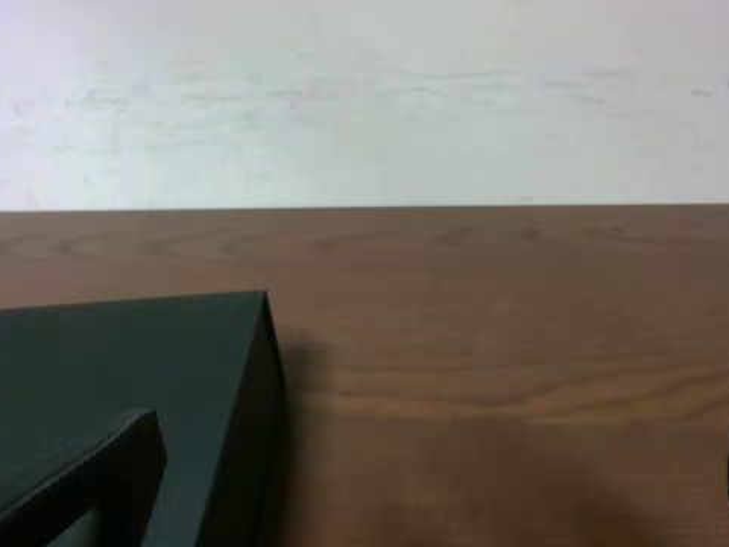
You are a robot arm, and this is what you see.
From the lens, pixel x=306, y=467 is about 298 mm away.
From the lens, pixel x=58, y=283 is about 519 mm away.
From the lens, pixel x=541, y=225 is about 542 mm away.
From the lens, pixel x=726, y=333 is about 363 mm away.
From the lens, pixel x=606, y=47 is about 493 mm away.
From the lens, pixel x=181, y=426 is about 225 mm away.
